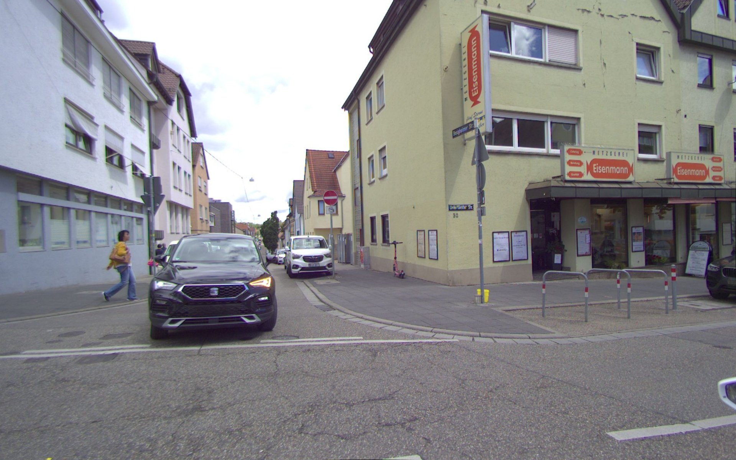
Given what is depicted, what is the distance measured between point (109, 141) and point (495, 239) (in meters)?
16.2

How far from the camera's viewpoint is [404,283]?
10743 mm

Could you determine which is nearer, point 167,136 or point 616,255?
point 616,255

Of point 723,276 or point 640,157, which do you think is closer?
point 723,276

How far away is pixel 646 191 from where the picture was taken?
12.4m

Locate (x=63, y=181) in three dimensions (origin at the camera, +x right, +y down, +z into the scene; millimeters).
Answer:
(-10321, -1643, 12670)

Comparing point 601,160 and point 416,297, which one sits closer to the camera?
point 416,297

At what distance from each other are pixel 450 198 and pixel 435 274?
2241mm

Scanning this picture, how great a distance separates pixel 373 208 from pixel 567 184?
28.2 ft

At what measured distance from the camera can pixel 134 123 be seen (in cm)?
1935

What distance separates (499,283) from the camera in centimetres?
1049

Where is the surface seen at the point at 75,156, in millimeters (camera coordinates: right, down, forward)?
(-10127, -2510, 12949)

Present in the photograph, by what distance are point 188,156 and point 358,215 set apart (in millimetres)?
20104

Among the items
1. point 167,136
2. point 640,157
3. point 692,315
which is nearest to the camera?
point 692,315

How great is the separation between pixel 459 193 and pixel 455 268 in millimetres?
2120

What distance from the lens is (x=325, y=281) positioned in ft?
39.4

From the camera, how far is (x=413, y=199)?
12.9 meters

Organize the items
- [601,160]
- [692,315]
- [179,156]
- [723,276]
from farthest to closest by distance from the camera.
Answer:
[179,156] → [601,160] → [723,276] → [692,315]

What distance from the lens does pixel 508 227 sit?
11656 mm

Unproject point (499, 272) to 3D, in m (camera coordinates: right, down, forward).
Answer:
(3.91, 1.17, 11.50)

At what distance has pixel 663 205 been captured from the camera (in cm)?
1500

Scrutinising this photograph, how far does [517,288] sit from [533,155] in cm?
444

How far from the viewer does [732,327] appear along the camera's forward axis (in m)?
6.53
